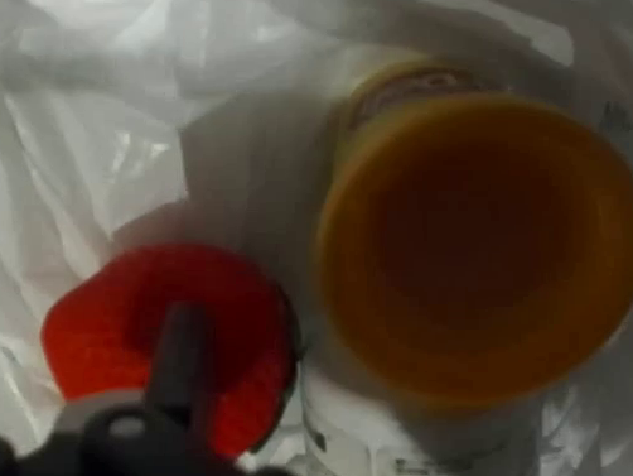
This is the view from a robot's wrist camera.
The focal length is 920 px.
- the amber tub grasp width: 50 mm
